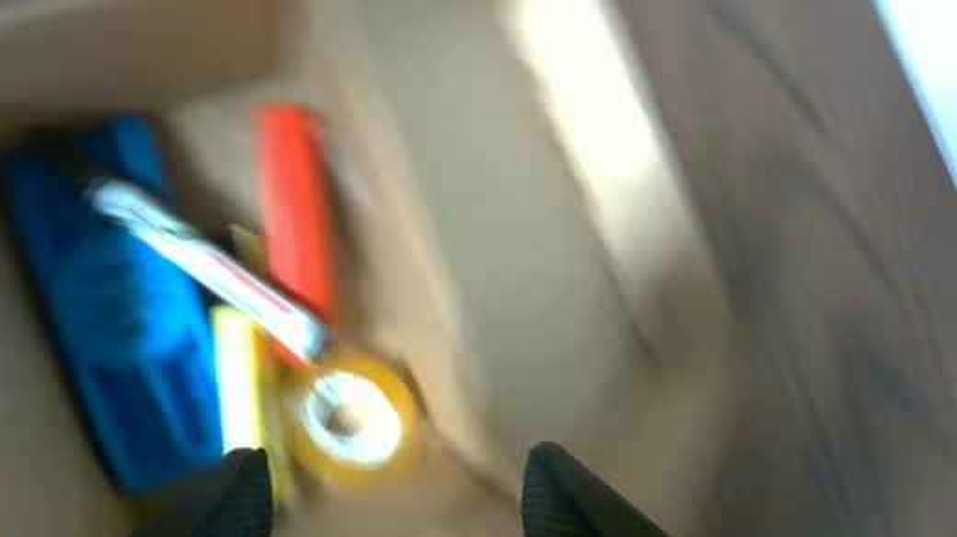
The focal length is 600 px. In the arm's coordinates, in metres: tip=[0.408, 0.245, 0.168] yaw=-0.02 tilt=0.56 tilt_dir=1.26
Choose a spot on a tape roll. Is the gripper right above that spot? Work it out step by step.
Tape roll: at (354, 407)
Going straight down, the gripper lands at: (324, 390)
Offset right in the image ~ 0.013 m
Offset up in the image ~ -0.008 m
Image right, in the arm's axes = (cos(yaw), sin(yaw)) = (cos(-0.02), sin(-0.02)) = (1.000, -0.020)
Image up, in the arm's axes = (-sin(yaw), cos(yaw)) = (0.020, 1.000)
Move = offset right * image right + offset up * image up = 0.013 * (1.000, -0.020) + (-0.008) * (0.020, 1.000) = (0.013, -0.008) m
Target = tip + move = (0.408, 0.245) + (0.013, -0.008) = (0.421, 0.237) m
Distance to move = sqrt(0.013**2 + (-0.008)**2) = 0.015 m
Lined up (within 0.02 m)? 0.015 < 0.02, so yes
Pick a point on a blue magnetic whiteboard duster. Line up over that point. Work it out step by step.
Blue magnetic whiteboard duster: at (129, 317)
Going straight down, the gripper lands at: (324, 390)
Offset right in the image ~ -0.077 m
Offset up in the image ~ 0.029 m
Image right, in the arm's axes = (cos(yaw), sin(yaw)) = (cos(-0.02), sin(-0.02)) = (1.000, -0.020)
Image up, in the arm's axes = (-sin(yaw), cos(yaw)) = (0.020, 1.000)
Move = offset right * image right + offset up * image up = -0.077 * (1.000, -0.020) + 0.029 * (0.020, 1.000) = (-0.076, 0.031) m
Target = tip + move = (0.408, 0.245) + (-0.076, 0.031) = (0.332, 0.276) m
Distance to move = sqrt((-0.076)**2 + 0.031**2) = 0.082 m
Lined up already (within 0.02 m)? 0.082 >= 0.02, so no
